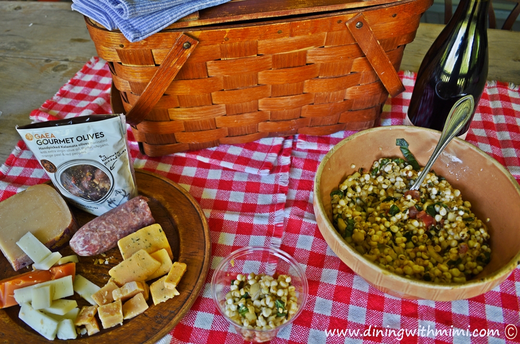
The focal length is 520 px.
Before the grasp: does the black olive in package fit within a 30 centimetres grip aperture? Answer yes or no.
Yes.
Give me the width of the salami sausage, please. Tell me briefly.
The salami sausage: about 3.7 centimetres.
The white cheese cube near (57, 284) — how long is it? Tell me briefly.
I'd put the white cheese cube near (57, 284) at 6.2 centimetres.
Measure the width of the white cheese cube near (57, 284) from the image. Tell me briefly.
I'd say 2.0 centimetres.
